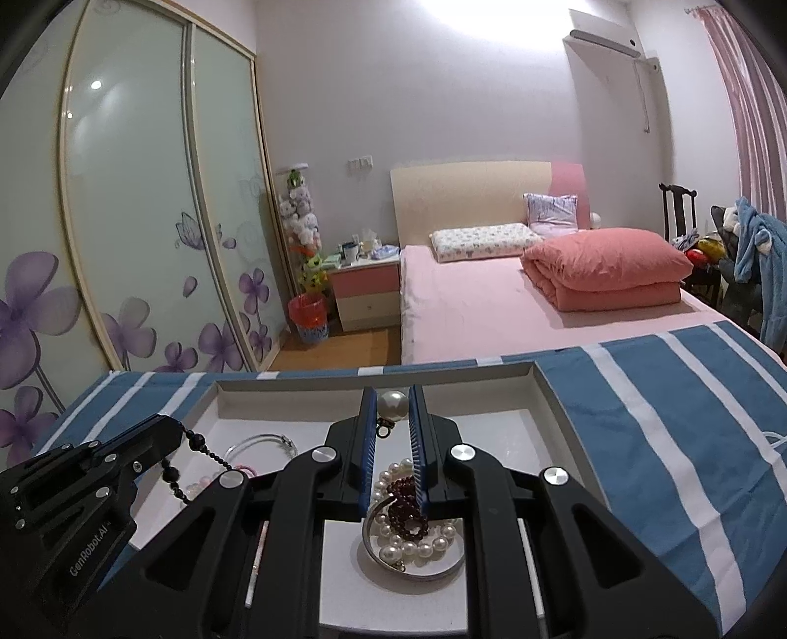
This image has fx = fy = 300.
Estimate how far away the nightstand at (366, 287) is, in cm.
195.6
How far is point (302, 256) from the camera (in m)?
2.048
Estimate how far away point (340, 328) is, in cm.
210.8
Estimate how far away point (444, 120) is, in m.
1.749
